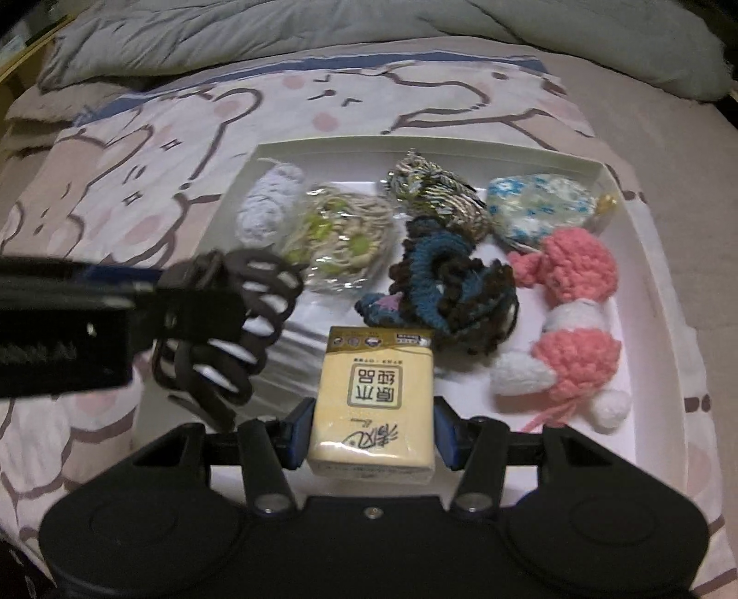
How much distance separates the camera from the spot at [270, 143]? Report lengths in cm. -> 26.5
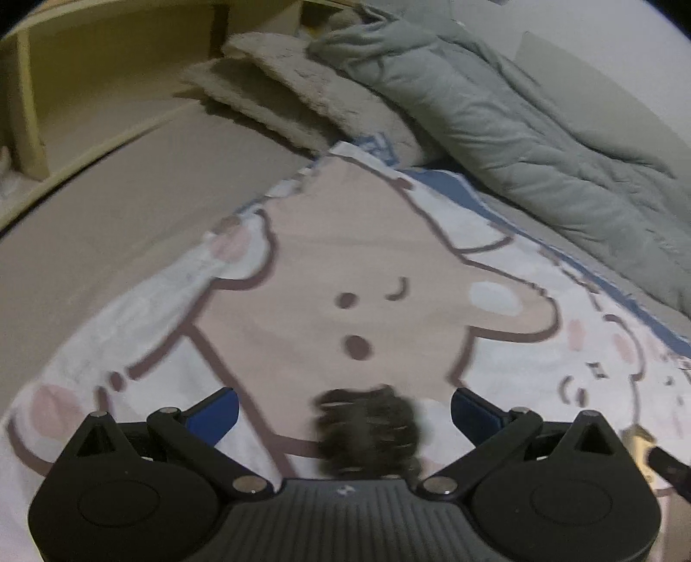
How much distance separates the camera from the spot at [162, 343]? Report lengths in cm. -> 20.9
